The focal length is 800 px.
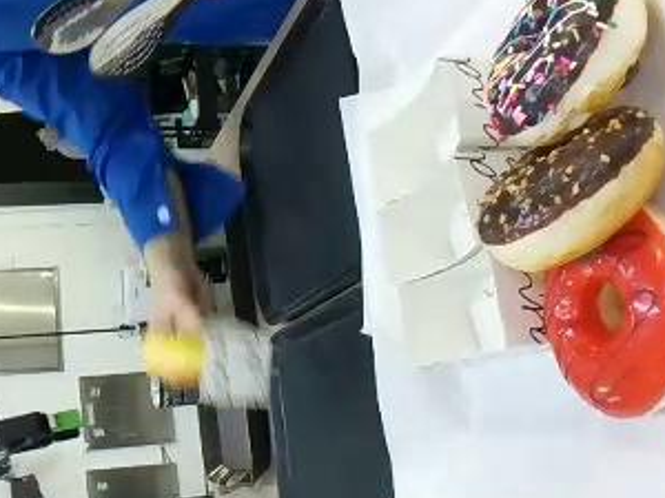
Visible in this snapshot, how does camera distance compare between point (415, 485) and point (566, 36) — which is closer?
point (566, 36)

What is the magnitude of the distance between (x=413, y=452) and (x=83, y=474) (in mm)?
2925

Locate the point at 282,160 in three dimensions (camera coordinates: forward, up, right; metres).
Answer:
(0.832, 0.093, -0.051)

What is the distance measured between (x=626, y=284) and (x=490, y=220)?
0.064 m

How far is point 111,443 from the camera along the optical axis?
318.4 cm

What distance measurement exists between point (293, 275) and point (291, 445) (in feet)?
0.595

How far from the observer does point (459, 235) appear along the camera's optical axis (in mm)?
456

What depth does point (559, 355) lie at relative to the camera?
361 mm

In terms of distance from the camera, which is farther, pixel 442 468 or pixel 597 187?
pixel 442 468

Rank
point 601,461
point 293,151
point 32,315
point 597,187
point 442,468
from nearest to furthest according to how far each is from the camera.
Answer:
point 597,187 < point 601,461 < point 442,468 < point 293,151 < point 32,315

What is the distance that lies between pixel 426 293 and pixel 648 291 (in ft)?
0.608

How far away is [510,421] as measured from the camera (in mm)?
445

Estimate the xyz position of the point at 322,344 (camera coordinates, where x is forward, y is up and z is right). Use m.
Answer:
(0.745, -0.088, -0.009)

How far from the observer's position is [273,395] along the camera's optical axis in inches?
34.84

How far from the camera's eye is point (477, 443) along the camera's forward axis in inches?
18.49

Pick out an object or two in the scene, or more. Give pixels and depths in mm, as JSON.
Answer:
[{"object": "loose donuts", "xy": [568, 182], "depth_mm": 305}]

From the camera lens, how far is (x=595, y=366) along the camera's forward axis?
13.36 inches

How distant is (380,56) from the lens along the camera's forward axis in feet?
1.808
